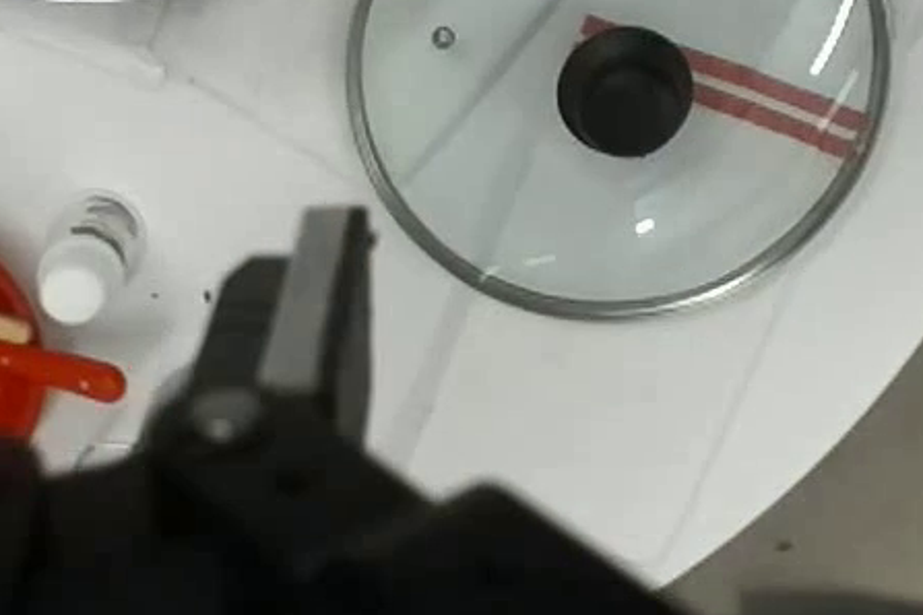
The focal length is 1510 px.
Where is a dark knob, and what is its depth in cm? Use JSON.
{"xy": [624, 85], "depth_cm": 68.2}
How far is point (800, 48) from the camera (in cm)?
70.5
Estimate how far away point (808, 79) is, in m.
0.710
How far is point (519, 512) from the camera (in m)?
0.097
